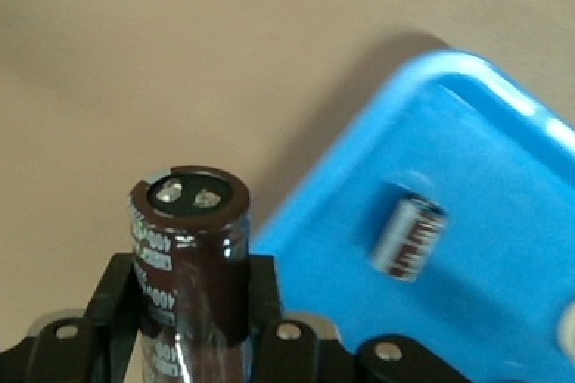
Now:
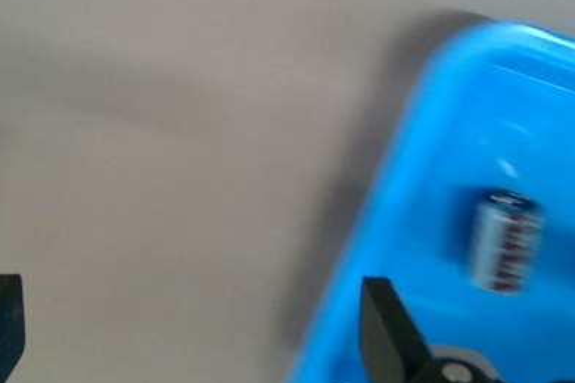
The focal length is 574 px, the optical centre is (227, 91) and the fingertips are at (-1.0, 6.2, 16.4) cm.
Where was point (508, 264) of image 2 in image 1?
[407, 255]
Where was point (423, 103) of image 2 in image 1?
[383, 102]
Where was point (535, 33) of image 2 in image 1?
[490, 72]
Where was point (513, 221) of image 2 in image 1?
[423, 220]
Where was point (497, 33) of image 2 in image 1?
[460, 62]
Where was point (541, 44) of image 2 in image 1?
[492, 83]
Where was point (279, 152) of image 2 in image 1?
[249, 107]
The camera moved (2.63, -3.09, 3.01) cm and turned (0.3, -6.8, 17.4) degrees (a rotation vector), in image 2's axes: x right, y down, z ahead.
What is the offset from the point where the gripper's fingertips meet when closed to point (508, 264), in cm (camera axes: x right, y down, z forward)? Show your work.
In image 1: (407, 255)
Lens distortion: small
Without the rotation = (407, 255) rotated by (-0.3, 6.8, -17.4) degrees = (529, 191)
Parallax in y = 191 - 264 = -73 px
Pixels from centre = 191 - 91 = 100 px
Depth = (focal length · move down - pixels from centre · move ahead) / parallax = (574 · (-3.09) - 100 · 3.01) / (-73) = (-1773.66 - 301) / (-73) = -2074.66 / (-73) = 28.4 cm
Right of the camera ≈ 14.0 cm
Down from the camera ≈ 8.7 cm
From the fingertips = (right, down, depth) - fingertips = (14.0, 8.7, 28.4) - (-1.0, 6.2, 16.4) = (15.0, 2.5, 12.0) cm
Would closing now pinch that exact spot? no
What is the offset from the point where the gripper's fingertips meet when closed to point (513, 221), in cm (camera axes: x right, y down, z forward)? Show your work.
In image 1: (423, 220)
Lens distortion: small
Without the rotation = (423, 220) rotated by (-0.3, 6.8, -17.4) degrees = (534, 151)
Parallax in y = 151 - 221 = -70 px
Pixels from centre = 151 - 91 = 60 px
Depth = (focal length · move down - pixels from centre · move ahead) / parallax = (574 · (-3.09) - 60 · 3.01) / (-70) = (-1773.66 - 180.6) / (-70) = -1954.26 / (-70) = 27.9 cm
Right of the camera ≈ 14.1 cm
Down from the camera ≈ 6.4 cm
From the fingertips = (right, down, depth) - fingertips = (14.1, 6.4, 27.9) - (-1.0, 6.2, 16.4) = (15.1, 0.2, 11.5) cm
Would closing now pinch that exact spot? no
